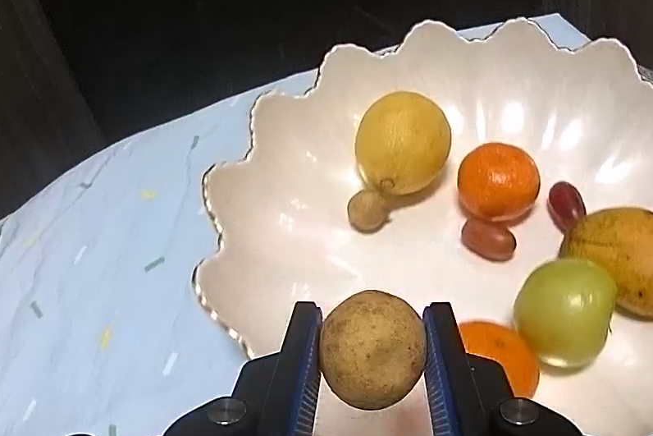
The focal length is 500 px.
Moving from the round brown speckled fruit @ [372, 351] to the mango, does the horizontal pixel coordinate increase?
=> Yes
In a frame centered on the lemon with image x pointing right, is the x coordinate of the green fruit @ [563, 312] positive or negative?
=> Positive
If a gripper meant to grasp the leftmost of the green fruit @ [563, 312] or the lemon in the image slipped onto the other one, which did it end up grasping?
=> The green fruit
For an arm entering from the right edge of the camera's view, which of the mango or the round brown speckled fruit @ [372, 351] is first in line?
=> The mango
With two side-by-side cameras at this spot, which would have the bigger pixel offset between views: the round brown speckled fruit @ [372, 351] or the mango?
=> The round brown speckled fruit
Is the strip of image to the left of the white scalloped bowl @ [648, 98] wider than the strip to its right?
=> Yes
